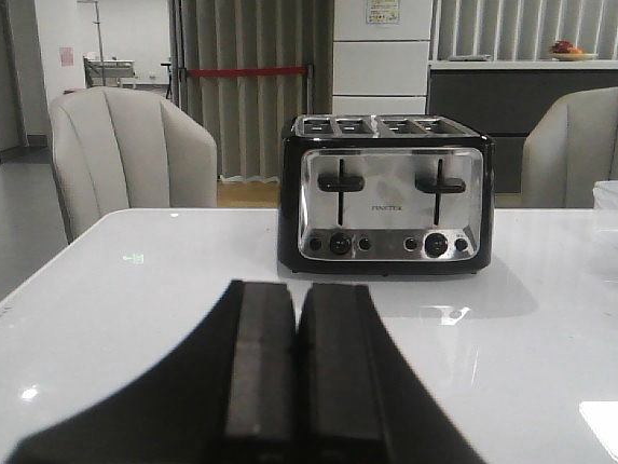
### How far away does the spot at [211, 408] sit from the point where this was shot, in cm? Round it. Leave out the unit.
7

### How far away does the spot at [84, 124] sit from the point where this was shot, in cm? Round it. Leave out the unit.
151

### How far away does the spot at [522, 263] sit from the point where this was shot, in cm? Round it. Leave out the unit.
71

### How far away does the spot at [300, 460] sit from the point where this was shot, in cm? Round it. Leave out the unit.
7

